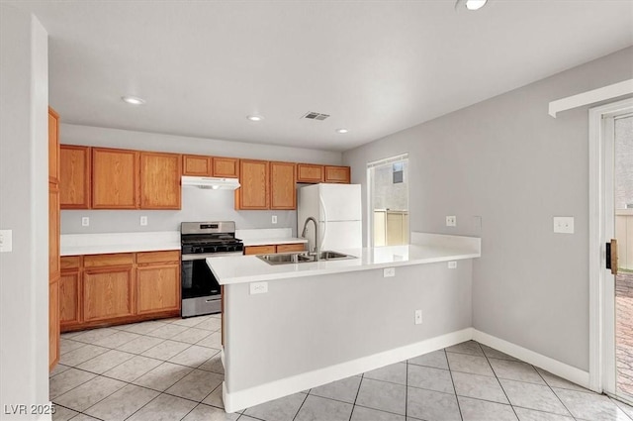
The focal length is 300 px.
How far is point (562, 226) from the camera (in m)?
2.35
